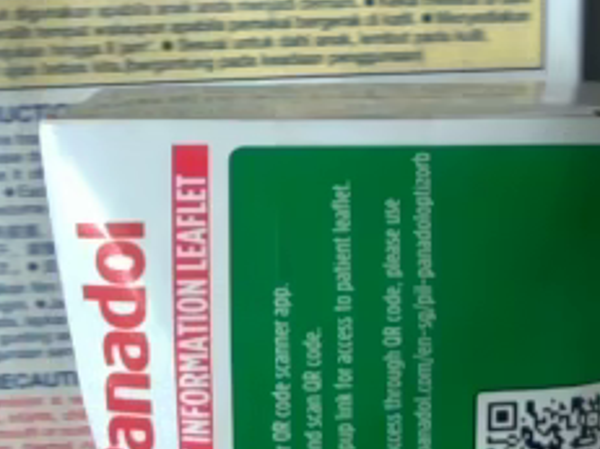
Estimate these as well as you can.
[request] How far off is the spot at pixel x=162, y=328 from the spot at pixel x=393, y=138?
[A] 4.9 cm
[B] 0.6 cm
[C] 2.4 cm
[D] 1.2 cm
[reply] [C]
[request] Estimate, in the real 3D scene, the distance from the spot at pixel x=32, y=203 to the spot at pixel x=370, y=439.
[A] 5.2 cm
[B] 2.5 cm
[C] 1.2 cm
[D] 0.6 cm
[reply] [A]
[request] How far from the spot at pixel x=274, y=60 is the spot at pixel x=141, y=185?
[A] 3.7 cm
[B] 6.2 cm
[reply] [A]
